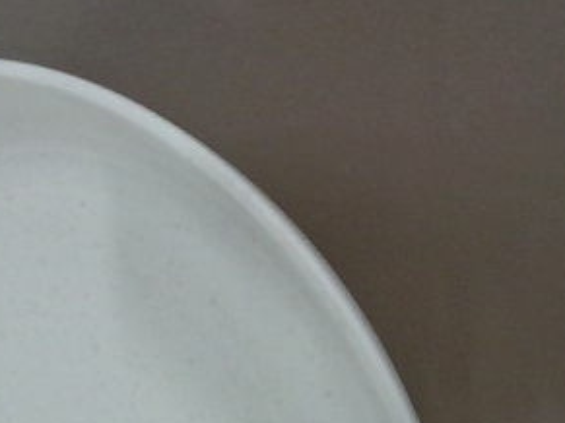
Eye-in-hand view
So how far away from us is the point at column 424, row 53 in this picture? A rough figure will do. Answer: 7 in
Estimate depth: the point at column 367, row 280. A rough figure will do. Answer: 8 in
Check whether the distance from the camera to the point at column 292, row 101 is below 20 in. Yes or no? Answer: yes
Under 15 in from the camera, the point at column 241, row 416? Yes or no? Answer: yes
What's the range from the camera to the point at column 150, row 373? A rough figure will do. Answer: 8 in
